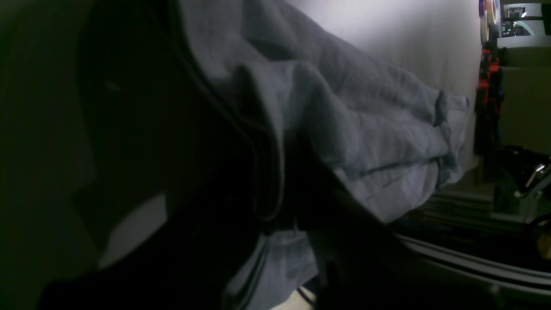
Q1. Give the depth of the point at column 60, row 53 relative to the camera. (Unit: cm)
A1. 8.0

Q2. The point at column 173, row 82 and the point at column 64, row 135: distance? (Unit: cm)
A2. 4.5

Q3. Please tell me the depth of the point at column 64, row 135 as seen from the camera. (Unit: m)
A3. 0.083

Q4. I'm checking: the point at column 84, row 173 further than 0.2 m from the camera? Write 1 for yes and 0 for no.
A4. 0

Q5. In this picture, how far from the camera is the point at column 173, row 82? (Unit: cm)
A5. 10.4

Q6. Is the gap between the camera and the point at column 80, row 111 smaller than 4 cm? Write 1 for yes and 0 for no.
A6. 0

